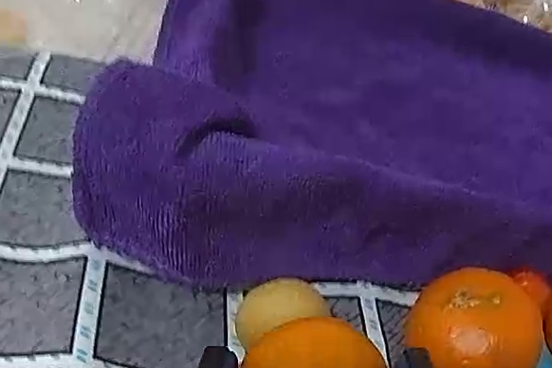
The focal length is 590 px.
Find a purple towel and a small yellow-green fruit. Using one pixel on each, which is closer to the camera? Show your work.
Purple towel: pixel (419, 145), depth ≈ 25.4 cm
Small yellow-green fruit: pixel (278, 303), depth ≈ 15.1 cm
Depths: 15.1 < 25.4
Closer: small yellow-green fruit
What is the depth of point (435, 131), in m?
0.268
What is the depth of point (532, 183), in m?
0.261
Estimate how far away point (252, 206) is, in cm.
15.8
